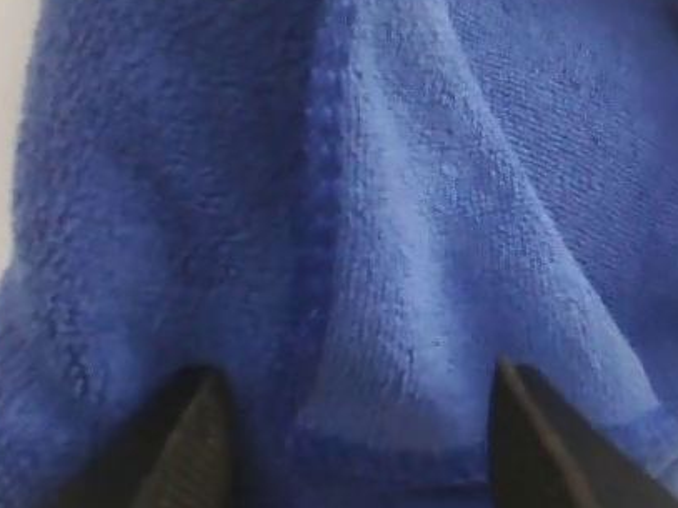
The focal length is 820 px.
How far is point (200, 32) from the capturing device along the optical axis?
0.347 feet

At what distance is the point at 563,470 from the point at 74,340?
6.1 centimetres

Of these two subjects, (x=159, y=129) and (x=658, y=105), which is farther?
(x=658, y=105)

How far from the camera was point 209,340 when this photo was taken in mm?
114

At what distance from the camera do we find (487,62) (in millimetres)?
146

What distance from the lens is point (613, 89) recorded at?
0.533 ft

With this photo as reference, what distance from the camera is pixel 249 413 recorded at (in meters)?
0.119

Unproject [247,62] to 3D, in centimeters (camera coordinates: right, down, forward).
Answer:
(-1.2, -2.6, 10.9)

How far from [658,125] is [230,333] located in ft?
0.349

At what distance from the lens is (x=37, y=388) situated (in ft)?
0.339

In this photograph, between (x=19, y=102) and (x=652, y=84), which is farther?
(x=652, y=84)

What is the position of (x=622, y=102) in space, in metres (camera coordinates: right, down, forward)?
(0.057, -0.031, 0.164)

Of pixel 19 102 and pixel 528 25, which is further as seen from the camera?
pixel 528 25

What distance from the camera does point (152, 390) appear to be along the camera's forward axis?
10.9 centimetres

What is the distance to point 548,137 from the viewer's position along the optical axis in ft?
0.500

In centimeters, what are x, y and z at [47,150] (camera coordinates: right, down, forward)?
(-3.6, -1.3, 10.1)

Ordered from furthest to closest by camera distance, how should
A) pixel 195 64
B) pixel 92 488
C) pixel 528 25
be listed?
pixel 528 25 → pixel 195 64 → pixel 92 488

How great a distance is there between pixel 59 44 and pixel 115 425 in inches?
1.88

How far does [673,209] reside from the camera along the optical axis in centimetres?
17.5

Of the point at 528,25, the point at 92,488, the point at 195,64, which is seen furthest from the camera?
the point at 528,25

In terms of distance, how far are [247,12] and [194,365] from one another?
0.160 ft

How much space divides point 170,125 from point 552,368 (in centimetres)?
7.6

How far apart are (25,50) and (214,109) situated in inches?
1.34
